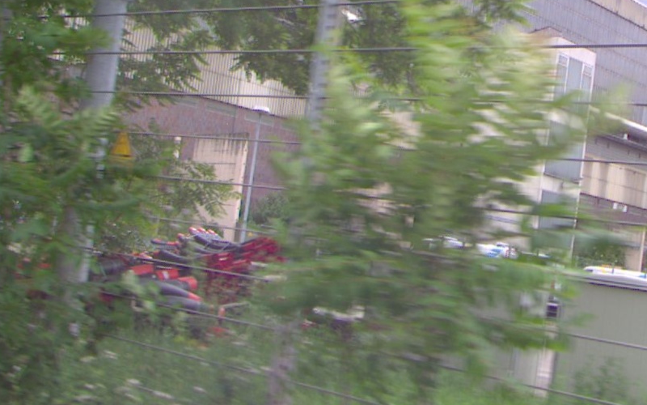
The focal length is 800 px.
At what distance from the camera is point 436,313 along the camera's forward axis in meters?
2.46

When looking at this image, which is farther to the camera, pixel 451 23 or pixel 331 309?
pixel 451 23

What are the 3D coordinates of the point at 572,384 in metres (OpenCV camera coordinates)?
(2.20, 1.54, 6.75)

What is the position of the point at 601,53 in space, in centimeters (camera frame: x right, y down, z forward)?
(98, -51, 273)

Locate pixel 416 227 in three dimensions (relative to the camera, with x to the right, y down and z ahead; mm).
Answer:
(311, 77, 2600)

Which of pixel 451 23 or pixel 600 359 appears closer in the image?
pixel 451 23

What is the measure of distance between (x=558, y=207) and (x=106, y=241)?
97.5 inches

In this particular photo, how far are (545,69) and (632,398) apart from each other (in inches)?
188

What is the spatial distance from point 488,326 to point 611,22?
1.17 m

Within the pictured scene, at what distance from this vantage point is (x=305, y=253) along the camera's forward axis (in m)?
3.10

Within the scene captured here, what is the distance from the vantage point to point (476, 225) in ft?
8.93

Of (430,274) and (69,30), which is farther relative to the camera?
(69,30)

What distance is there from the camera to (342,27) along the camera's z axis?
3621mm

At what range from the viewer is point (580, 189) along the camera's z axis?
110 inches

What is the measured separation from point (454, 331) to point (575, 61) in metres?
1.03

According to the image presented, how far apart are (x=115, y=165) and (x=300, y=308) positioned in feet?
6.89

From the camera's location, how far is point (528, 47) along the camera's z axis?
249cm

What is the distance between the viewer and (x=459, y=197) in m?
2.67

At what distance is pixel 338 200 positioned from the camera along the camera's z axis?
284 cm

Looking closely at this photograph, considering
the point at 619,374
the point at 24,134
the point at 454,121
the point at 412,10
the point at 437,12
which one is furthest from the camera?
the point at 619,374

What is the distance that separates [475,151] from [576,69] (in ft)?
1.72

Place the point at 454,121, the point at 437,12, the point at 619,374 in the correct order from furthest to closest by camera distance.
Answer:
1. the point at 619,374
2. the point at 437,12
3. the point at 454,121

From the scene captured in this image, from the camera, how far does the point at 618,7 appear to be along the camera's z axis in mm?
2611
